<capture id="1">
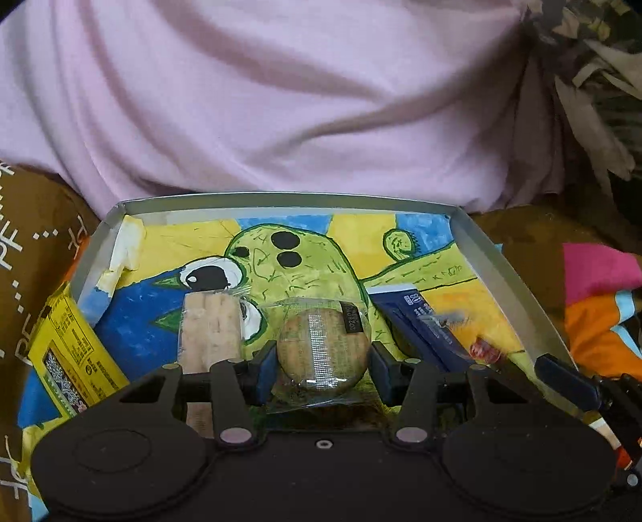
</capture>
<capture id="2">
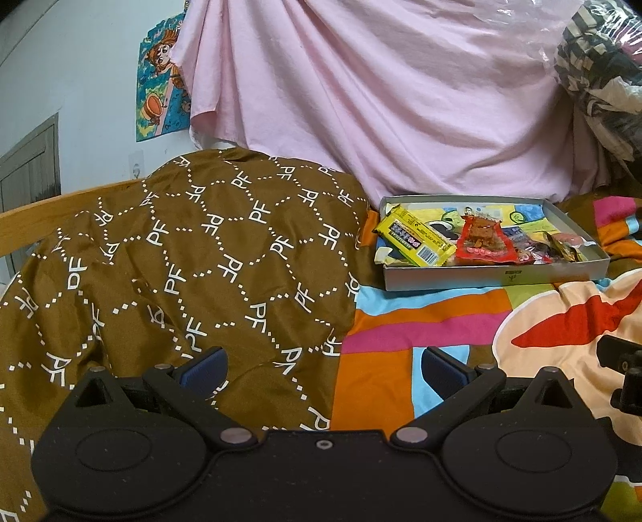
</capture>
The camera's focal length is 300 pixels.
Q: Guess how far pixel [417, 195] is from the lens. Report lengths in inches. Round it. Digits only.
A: 21
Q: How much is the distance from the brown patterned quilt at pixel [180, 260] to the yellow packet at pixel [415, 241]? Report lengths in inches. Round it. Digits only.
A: 12
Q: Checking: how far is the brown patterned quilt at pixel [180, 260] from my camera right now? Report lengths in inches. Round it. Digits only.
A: 13
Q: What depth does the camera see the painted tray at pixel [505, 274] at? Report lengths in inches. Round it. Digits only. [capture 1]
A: 9
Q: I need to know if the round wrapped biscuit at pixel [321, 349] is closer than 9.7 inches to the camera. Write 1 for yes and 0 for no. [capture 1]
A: 1
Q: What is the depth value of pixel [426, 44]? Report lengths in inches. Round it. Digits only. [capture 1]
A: 10
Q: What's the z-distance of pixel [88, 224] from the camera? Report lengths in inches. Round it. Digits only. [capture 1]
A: 8
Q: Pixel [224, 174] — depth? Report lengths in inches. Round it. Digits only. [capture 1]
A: 10
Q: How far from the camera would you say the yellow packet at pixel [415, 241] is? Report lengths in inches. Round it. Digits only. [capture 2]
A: 15
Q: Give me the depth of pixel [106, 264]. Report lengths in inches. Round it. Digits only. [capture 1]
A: 8
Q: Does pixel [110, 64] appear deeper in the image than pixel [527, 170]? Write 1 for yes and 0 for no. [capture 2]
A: 1
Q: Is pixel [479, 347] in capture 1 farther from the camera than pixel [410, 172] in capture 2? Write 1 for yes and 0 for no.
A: 0
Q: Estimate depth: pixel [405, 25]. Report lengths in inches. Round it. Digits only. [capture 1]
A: 9
